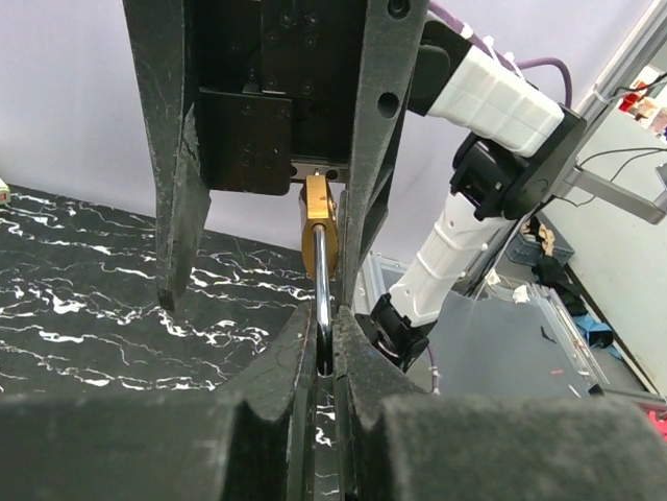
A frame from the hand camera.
how far past point <196, 80> is point <194, 373>, depth-wise Answer: 42.9 centimeters
What distance is point <194, 462> from the camera at? Answer: 3.1 centimeters
is point <507, 48> closer than 200 centimeters to the camera
Reply YES or NO. Answer: YES
What's the depth to point <422, 187>? Answer: 86.6 centimeters
Looking at this photo, what's the depth of point <601, 395>? Answer: 85.6 centimeters
Depth reading at point <425, 366>? Answer: 77.0 centimeters
